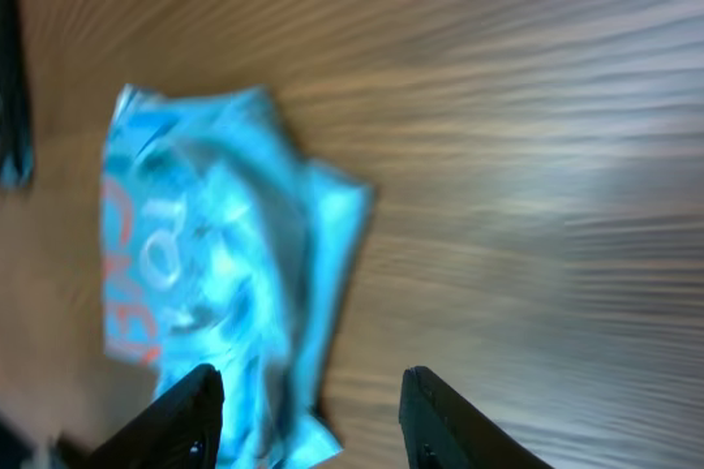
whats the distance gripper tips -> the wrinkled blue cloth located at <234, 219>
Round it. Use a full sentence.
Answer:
From the fingertips, the distance to the wrinkled blue cloth located at <234, 219> comes to 0.14 m.
